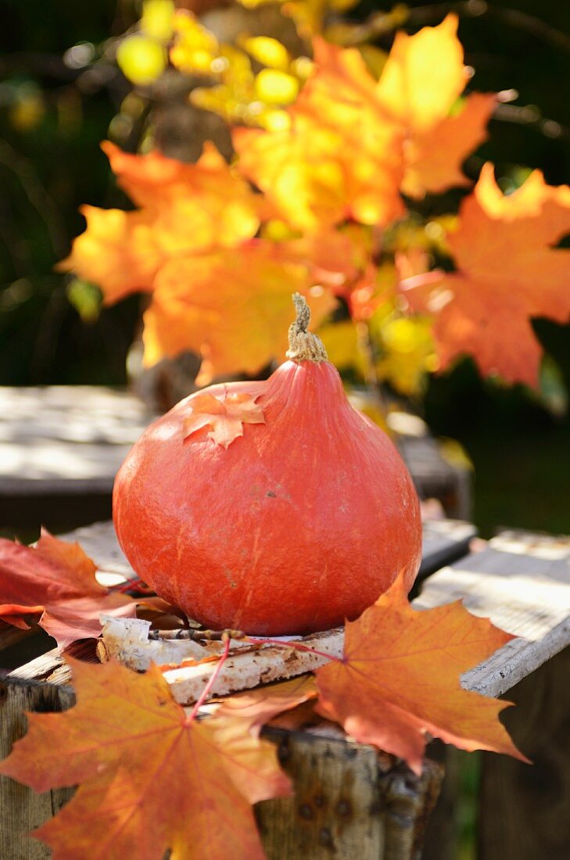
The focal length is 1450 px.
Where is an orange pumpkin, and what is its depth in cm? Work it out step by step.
Position in the image: (268, 502)
Edges: (113, 507), (415, 497)
Apparent size = √((415 − 113)² + (507 − 497)²) = 302 px
Physical size ≈ 15.8 cm
Depth = focal length × physical size / apparent size = 1450 × 15.8 / 302 = 75.9 cm
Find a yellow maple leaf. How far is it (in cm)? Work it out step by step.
Position in the image: (227, 308)
Edges: (145, 332), (328, 292)
Apparent size = √((328 − 145)² + (332 − 292)²) = 187 px
Physical size ≈ 13.7 cm
Depth = focal length × physical size / apparent size = 1450 × 13.7 / 187 = 106.2 cm
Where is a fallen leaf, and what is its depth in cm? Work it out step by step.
Position in the image: (414, 679)
Edges: (331, 661), (507, 706)
Apparent size = √((507 − 331)² + (706 − 661)²) = 182 px
Physical size ≈ 8.5 cm
Depth = focal length × physical size / apparent size = 1450 × 8.5 / 182 = 67.7 cm
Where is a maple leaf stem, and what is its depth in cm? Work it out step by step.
Position in the image: (295, 646)
Edges: (246, 636), (343, 661)
Apparent size = √((343 − 246)² + (661 − 636)²) = 100 px
Physical size ≈ 5.0 cm
Depth = focal length × physical size / apparent size = 1450 × 5.0 / 100 = 72.5 cm
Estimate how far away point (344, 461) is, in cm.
76.0
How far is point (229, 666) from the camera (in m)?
0.719
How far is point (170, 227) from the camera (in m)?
1.058
